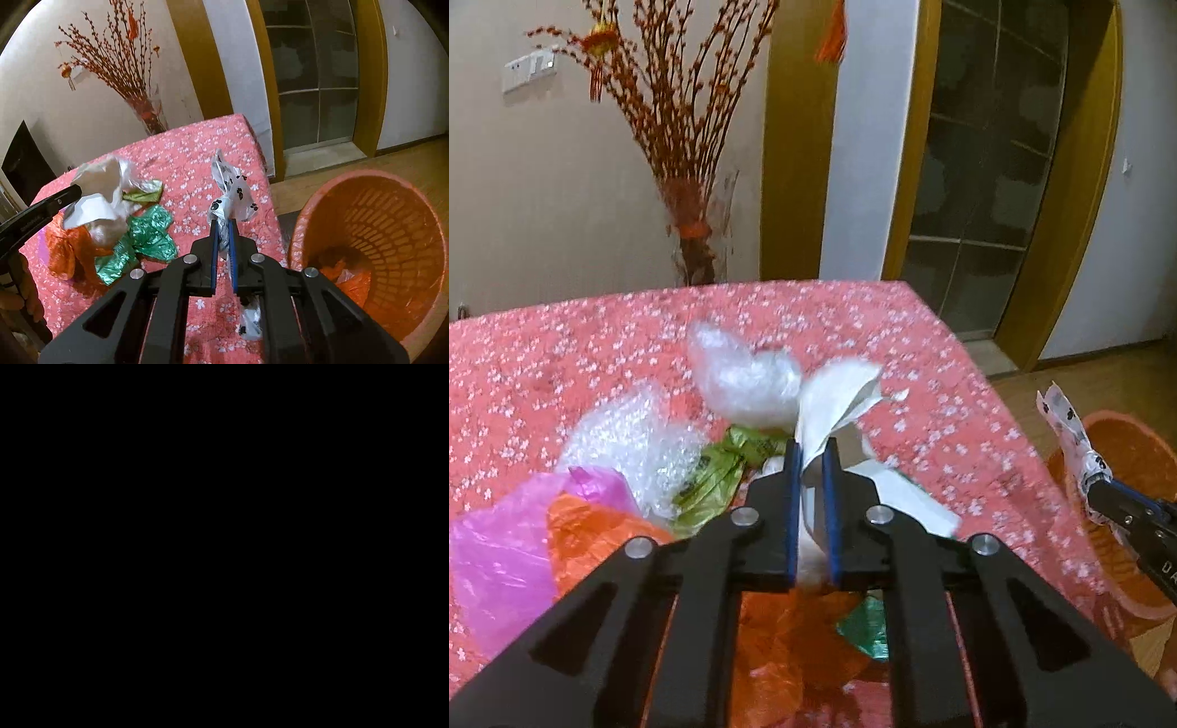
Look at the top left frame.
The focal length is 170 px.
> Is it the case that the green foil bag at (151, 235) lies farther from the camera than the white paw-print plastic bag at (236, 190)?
yes
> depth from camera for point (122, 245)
approximately 17.7 cm
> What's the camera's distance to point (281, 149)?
approximately 104.9 cm
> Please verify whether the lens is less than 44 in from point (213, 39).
yes
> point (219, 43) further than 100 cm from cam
no
